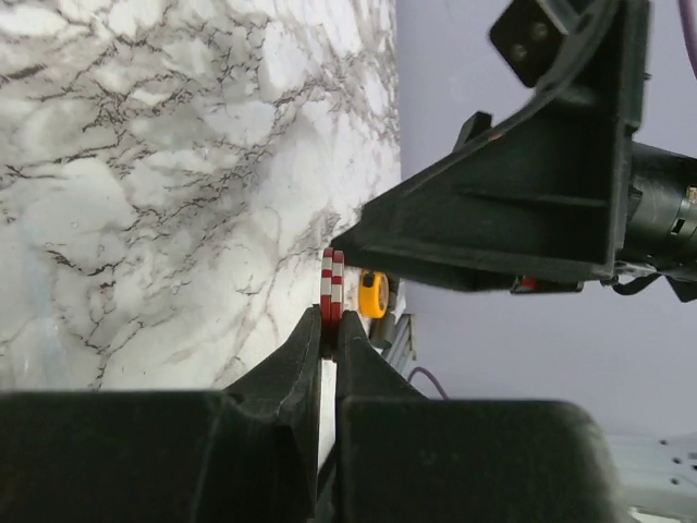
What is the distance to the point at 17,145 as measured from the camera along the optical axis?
12.9 cm

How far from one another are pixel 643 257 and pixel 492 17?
1.779 ft

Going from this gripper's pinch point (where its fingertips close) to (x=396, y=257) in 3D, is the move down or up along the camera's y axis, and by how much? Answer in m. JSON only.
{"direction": "up", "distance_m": 0.023}

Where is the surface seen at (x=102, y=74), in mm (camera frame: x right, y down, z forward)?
(-92, -71, 157)

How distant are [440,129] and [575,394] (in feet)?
1.64

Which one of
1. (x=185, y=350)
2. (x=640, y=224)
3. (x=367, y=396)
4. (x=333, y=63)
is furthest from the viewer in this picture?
(x=333, y=63)

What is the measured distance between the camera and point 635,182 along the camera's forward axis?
0.565 ft

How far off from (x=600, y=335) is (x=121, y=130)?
730 mm

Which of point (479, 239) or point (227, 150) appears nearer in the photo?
point (479, 239)

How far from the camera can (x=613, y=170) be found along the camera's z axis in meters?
0.14

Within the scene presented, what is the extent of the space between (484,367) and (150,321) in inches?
26.76

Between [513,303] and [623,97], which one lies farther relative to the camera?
[513,303]

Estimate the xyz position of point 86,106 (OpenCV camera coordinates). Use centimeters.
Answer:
(-9.5, -5.7, 15.1)

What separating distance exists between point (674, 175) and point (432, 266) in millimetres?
109

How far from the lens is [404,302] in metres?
0.73

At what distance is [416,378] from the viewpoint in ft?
2.64

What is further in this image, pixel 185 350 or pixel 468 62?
pixel 468 62

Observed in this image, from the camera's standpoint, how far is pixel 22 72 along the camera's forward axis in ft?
0.43

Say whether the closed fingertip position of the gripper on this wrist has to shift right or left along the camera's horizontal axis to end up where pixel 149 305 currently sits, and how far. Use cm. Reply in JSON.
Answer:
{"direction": "left", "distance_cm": 8.0}

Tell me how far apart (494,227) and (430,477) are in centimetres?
12.7

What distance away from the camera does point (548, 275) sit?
0.14 m

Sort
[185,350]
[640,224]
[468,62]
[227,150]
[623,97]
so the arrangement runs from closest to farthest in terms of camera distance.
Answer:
1. [623,97]
2. [640,224]
3. [185,350]
4. [227,150]
5. [468,62]

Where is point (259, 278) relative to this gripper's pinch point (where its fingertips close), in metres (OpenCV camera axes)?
(-0.051, -0.011, 0.120)

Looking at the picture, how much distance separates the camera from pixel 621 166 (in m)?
0.14

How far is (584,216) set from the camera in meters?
0.14

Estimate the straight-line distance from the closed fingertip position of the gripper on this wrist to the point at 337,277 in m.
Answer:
0.02

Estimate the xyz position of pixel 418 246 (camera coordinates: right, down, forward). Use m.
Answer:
(0.023, -0.007, 0.143)
